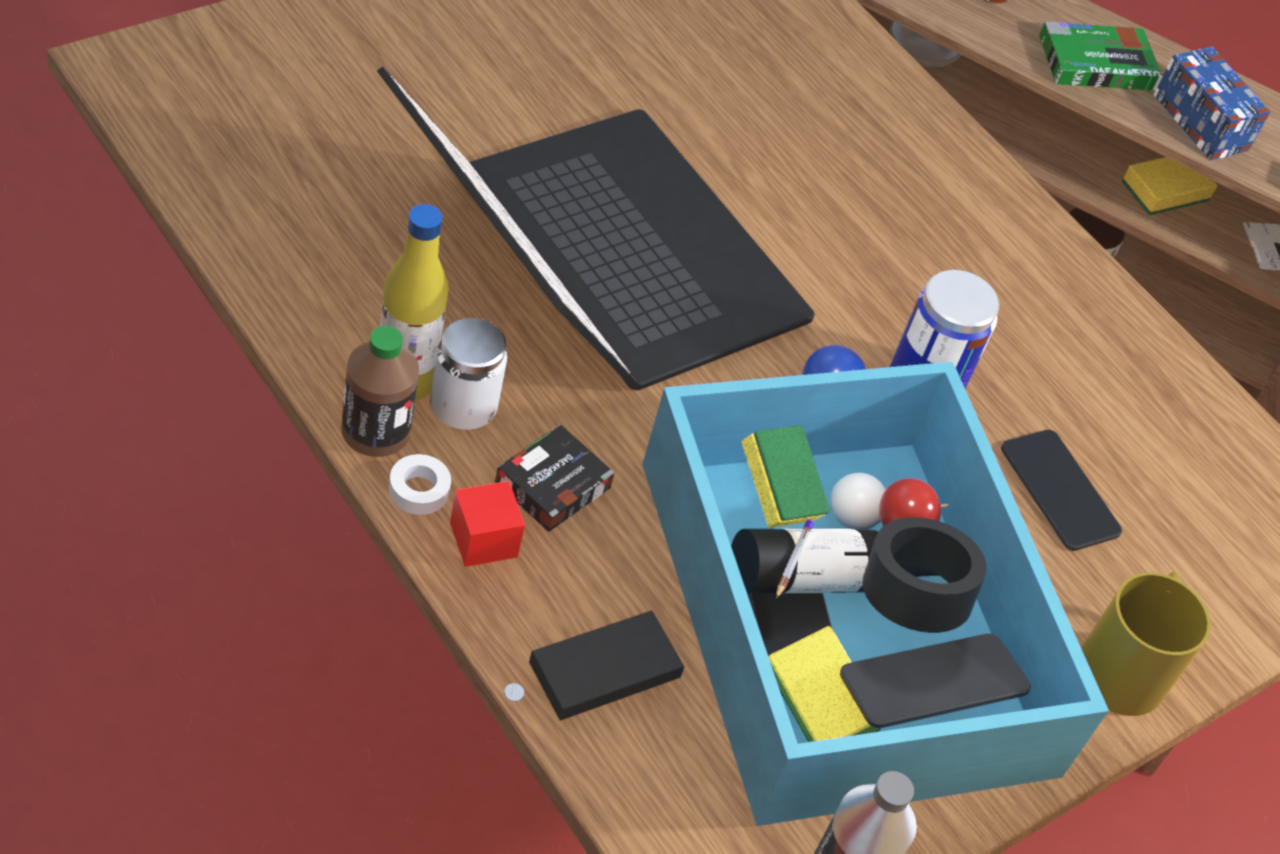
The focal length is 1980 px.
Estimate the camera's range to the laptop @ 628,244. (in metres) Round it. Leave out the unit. 2.1
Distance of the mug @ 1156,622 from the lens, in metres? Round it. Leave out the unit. 1.9
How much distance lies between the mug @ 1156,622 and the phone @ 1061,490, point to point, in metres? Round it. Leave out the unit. 0.2
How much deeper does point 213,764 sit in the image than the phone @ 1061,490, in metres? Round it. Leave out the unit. 0.5
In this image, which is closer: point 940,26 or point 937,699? point 937,699
